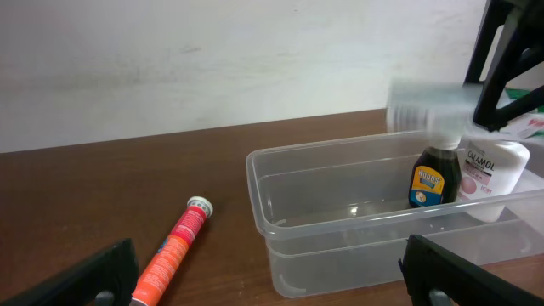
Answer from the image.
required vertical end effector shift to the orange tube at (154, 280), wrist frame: down: 0.150 meters
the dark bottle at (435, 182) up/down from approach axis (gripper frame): down: 0.097 meters
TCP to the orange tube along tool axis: 0.109 meters
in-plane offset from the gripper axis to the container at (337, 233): right: 0.051 meters / down: 0.080 meters
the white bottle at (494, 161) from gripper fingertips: 0.321 meters
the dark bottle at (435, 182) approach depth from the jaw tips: 0.201 meters
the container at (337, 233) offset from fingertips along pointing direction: 0.097 meters
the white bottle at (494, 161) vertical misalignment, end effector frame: down: 0.068 meters
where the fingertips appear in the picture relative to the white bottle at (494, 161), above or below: below
